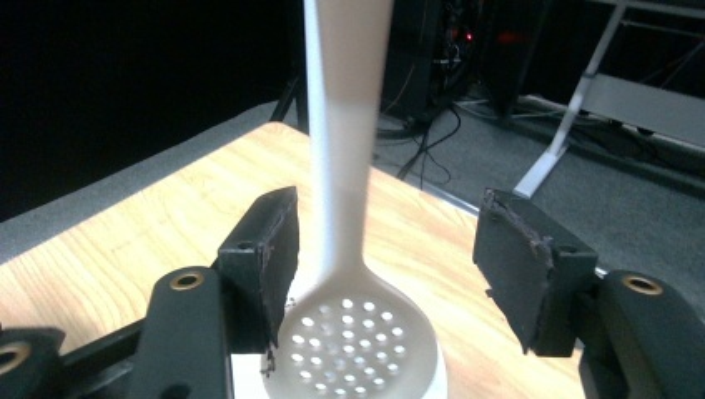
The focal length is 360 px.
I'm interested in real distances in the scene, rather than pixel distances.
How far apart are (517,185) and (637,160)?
62.5 centimetres

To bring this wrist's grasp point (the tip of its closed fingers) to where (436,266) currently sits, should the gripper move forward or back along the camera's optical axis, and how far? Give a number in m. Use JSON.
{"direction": "forward", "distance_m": 0.308}

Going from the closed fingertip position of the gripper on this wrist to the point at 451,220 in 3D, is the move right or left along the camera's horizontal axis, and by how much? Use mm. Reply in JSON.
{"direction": "right", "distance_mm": 124}

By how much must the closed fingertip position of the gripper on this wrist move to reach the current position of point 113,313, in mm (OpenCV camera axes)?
(-257, 110, 262)

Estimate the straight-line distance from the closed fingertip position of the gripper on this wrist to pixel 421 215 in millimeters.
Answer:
381

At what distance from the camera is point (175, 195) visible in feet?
1.667

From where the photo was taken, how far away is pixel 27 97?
105.9 centimetres

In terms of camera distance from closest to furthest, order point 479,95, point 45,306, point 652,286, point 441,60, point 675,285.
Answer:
point 652,286 < point 45,306 < point 675,285 < point 441,60 < point 479,95

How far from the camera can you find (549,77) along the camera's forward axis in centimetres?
175.9

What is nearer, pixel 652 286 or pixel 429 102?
pixel 652 286

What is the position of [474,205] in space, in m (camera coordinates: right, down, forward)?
(0.467, 0.019, 1.361)

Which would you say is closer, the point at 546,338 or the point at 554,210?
the point at 546,338

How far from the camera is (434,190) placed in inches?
55.99

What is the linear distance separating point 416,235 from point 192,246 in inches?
10.95

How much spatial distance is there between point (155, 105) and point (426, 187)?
108.0 cm

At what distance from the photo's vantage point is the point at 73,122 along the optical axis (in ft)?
3.849

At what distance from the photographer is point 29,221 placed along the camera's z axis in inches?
48.41

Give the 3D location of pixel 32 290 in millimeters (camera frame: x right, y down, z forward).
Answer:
(-351, 99, 394)

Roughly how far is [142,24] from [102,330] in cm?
117.7

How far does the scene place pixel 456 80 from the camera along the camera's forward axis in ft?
6.068

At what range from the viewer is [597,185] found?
56.45 inches

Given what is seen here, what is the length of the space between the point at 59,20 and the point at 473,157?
4.998 feet

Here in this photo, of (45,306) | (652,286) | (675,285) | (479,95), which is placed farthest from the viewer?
(479,95)

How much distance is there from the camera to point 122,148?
52.37 inches

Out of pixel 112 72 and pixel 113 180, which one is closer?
pixel 112 72

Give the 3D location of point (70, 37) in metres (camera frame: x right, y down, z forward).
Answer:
(-0.836, -0.486, 1.067)

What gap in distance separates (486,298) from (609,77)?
1324 mm
